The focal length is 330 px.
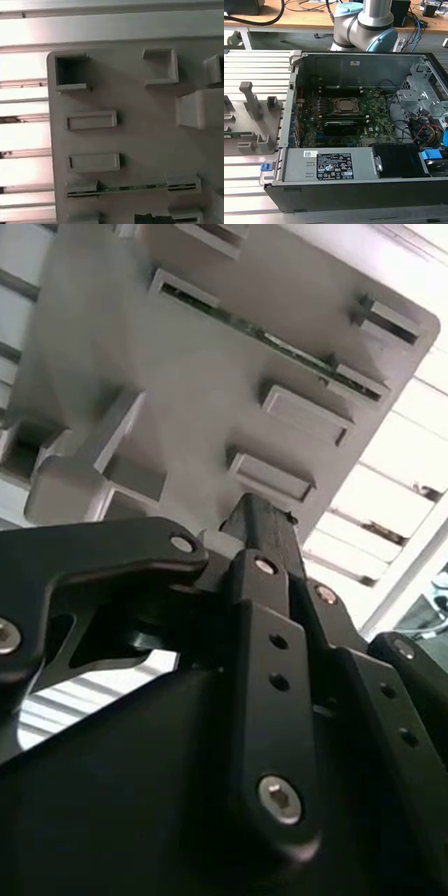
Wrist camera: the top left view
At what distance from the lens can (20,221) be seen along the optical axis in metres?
0.380

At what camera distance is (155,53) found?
0.339 meters

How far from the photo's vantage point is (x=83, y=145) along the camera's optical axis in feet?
1.197

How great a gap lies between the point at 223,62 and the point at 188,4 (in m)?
0.085

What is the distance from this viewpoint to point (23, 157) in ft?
1.241

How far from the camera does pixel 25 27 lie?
0.376 meters

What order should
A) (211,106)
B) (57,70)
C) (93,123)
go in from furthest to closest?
(93,123)
(57,70)
(211,106)

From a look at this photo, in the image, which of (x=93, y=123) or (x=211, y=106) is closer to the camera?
(x=211, y=106)

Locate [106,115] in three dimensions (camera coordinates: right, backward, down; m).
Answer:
(-0.005, -0.355, 0.004)

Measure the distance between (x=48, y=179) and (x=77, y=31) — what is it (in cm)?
17.2

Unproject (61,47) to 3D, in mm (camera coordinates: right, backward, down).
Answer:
(-57, -374, -74)

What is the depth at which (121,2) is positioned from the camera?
0.371 m

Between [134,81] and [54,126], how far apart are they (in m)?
0.101

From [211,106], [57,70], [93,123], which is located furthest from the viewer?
[93,123]

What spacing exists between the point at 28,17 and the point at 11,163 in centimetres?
16.7

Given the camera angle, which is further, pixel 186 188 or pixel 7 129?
pixel 7 129

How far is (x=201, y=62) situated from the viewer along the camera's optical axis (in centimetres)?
36.1

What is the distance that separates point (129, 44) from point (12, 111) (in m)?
0.153

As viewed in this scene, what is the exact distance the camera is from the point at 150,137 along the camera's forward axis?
0.363 m

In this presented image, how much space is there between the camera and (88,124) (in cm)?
35.7

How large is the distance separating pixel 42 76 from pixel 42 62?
0.015m

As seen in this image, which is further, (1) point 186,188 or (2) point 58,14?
(2) point 58,14

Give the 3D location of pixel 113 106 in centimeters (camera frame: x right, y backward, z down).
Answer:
(0.2, -36.4, -0.6)
